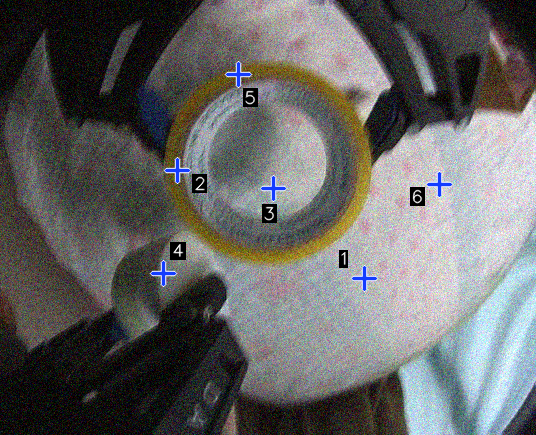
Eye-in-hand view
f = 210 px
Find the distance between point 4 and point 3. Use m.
0.119
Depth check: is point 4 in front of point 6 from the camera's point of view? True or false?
True
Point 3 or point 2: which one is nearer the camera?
point 2
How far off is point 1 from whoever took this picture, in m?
0.217
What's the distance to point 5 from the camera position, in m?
0.069
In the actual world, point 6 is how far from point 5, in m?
0.231
